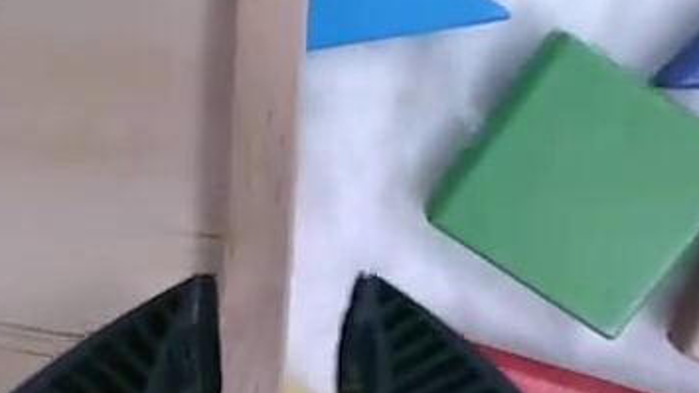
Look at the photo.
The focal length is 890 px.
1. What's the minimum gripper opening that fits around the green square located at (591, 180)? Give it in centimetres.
About 3.6 centimetres
